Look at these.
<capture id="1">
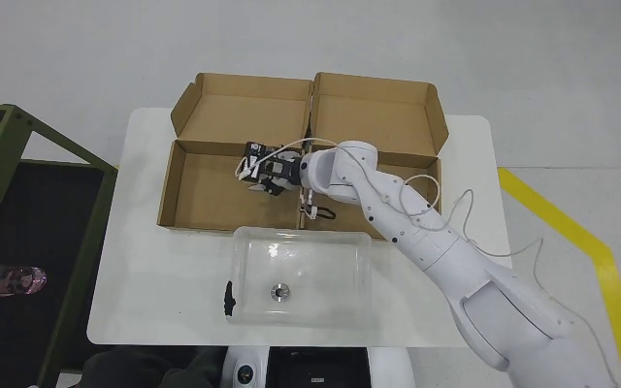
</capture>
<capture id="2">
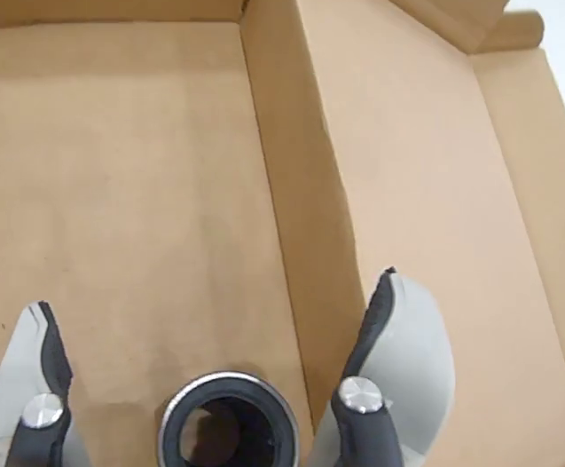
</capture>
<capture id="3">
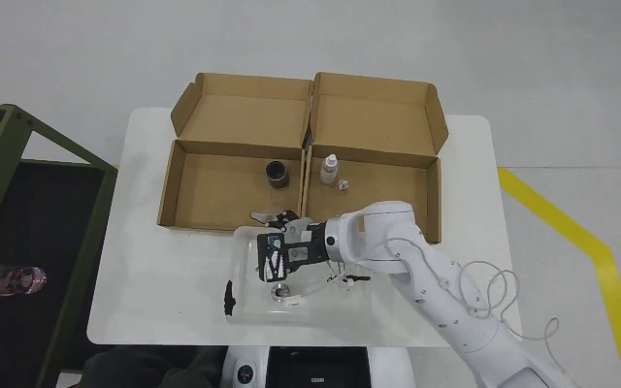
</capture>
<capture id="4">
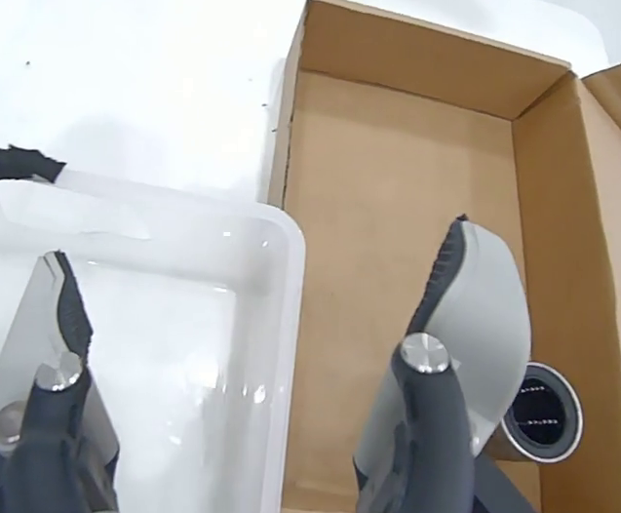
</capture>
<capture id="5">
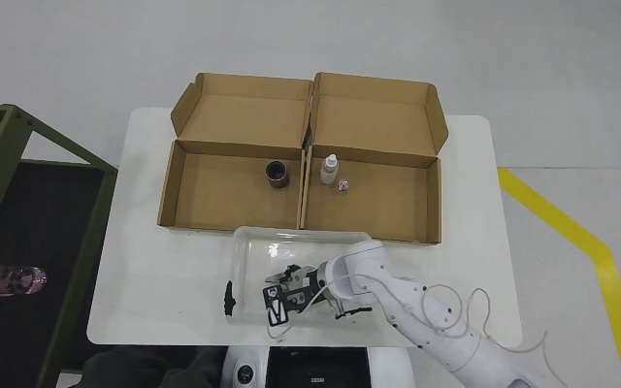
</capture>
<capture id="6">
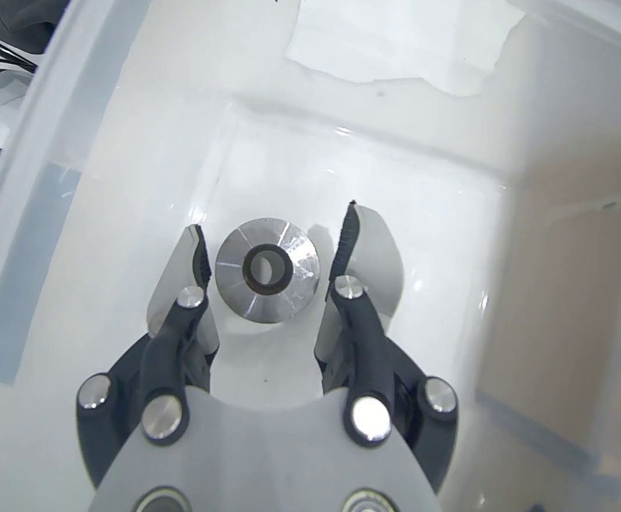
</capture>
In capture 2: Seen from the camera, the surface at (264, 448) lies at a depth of 6.0 in.
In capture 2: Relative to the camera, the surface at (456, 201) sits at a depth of 10.3 in.
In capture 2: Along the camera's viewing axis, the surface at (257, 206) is 9.9 in out.
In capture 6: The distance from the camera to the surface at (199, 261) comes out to 4.0 in.
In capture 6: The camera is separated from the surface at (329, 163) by 6.1 in.
